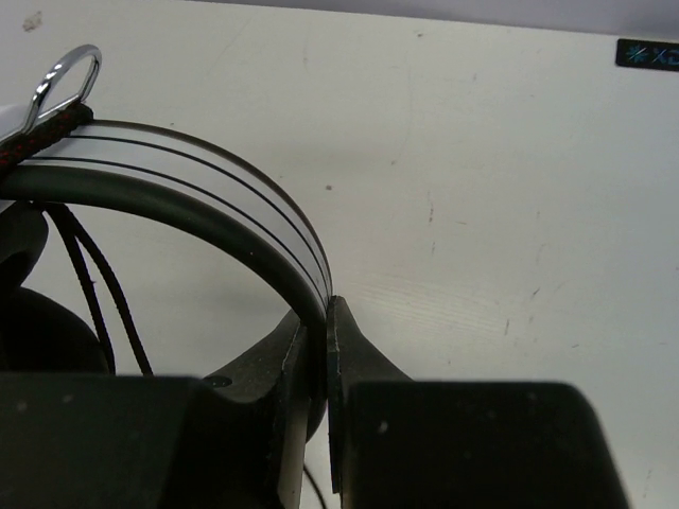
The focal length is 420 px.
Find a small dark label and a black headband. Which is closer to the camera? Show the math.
Small dark label: pixel (647, 53), depth ~ 43.2 cm
Black headband: pixel (212, 202), depth ~ 9.5 cm
Compare the depths: 9.5 < 43.2
Closer to the camera: black headband
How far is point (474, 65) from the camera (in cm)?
45.4
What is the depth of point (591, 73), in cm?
43.6
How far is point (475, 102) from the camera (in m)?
0.45
